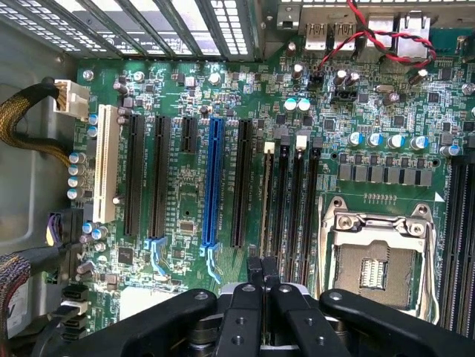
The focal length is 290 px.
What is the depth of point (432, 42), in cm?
18.5
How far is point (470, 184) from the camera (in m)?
0.189
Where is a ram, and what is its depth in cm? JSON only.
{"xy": [265, 195], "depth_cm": 20.6}
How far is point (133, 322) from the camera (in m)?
0.086
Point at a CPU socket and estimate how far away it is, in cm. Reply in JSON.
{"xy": [375, 268], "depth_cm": 20.0}
